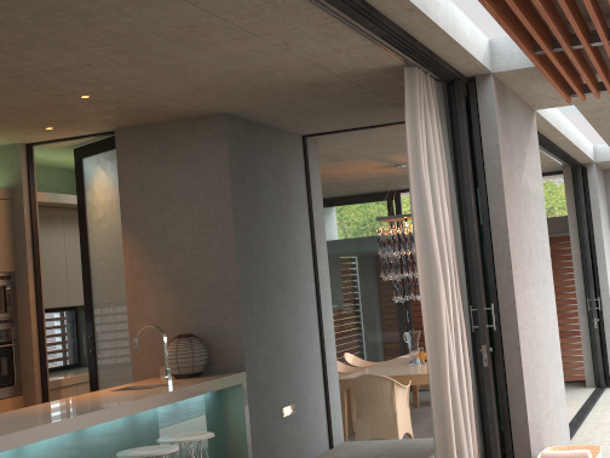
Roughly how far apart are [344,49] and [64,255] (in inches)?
185

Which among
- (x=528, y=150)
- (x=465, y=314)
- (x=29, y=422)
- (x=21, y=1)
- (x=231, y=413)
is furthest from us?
(x=528, y=150)

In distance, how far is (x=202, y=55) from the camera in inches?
253

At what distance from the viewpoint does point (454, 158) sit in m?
7.91

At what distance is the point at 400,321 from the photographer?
17.3m

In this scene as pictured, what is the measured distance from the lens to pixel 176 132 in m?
8.68

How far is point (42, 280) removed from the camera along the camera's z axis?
994 cm

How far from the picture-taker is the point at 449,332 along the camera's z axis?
23.6 ft

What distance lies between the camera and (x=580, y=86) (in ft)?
25.9

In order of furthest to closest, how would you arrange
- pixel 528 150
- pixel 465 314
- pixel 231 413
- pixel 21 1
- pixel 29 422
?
1. pixel 528 150
2. pixel 231 413
3. pixel 465 314
4. pixel 29 422
5. pixel 21 1

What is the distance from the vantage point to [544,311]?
898 cm

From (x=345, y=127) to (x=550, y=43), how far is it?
3793 mm

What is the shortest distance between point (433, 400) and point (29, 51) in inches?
133

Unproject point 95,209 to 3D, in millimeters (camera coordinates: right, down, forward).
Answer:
(-1844, -179, 9477)

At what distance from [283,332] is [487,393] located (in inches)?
88.1

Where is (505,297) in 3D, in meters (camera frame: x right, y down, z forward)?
(1.45, 0.49, 7.72)

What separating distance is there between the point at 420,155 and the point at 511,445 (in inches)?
87.5

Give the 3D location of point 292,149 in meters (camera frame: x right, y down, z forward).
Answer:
(-0.12, -0.74, 9.89)

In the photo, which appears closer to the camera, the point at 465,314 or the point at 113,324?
the point at 465,314

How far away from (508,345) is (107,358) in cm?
361

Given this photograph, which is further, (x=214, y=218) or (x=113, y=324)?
(x=113, y=324)

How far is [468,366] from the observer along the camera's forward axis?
7.56 metres

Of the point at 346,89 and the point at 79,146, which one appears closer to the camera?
the point at 346,89
